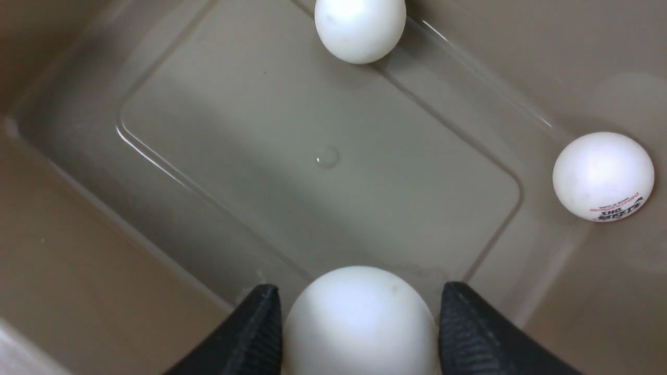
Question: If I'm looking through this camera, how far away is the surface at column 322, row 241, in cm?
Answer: 21.7

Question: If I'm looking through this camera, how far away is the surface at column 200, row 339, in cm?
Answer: 17.4

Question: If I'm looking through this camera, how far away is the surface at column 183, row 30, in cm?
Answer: 22.2

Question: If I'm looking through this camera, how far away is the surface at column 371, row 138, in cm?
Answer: 22.6

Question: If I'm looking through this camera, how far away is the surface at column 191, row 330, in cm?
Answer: 17.5

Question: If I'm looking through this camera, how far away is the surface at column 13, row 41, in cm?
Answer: 18.8

